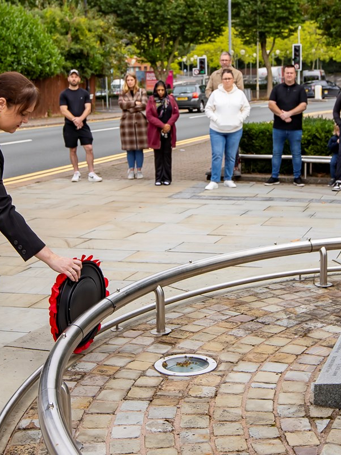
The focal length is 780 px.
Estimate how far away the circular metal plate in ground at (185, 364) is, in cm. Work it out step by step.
Edge pixels: (153, 365), (217, 365)
Physical span ≈ 34.8 cm
Apparent span = 217 - 153 = 64 px
Depth = focal length * physical span / apparent span = 780 * 34.8 / 64 = 424.1 cm
